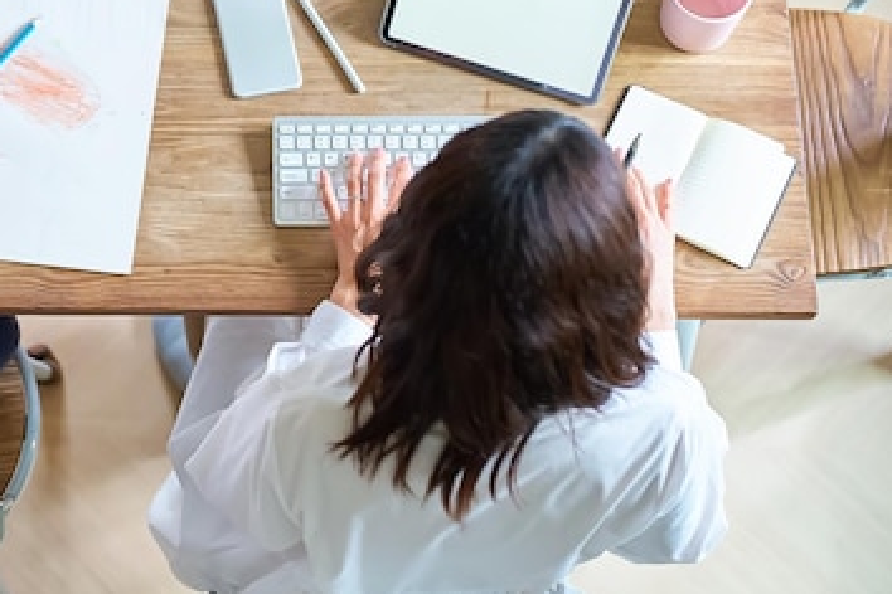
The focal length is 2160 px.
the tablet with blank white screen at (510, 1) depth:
2236 mm
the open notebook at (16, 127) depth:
2224 mm
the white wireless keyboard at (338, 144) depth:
2196 mm
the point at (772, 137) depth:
2211 mm
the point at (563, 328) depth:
1804 mm
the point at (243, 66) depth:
2234 mm
